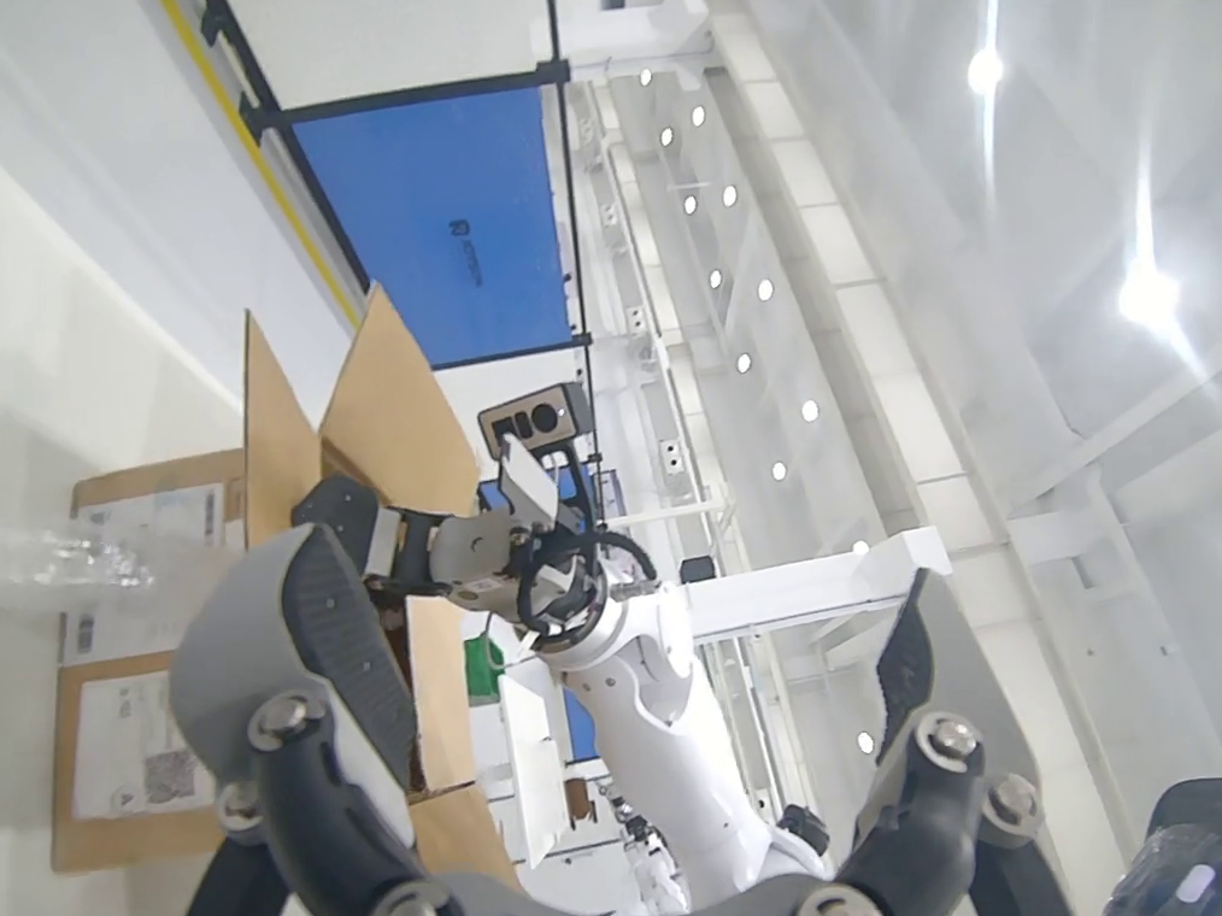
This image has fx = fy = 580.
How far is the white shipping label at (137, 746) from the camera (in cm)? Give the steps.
Physical size ≈ 7.8 cm
Edges: (130, 677), (145, 814)
Size in pixels = sqrt((145 - 130)^2 + (814 - 677)^2) = 138 px
Distance from the camera = focal length * physical size / size in pixels = 580 * 7.8 / 138 = 32.8 cm
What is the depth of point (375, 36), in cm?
184.4
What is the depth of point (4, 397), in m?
0.309
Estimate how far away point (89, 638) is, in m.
0.332
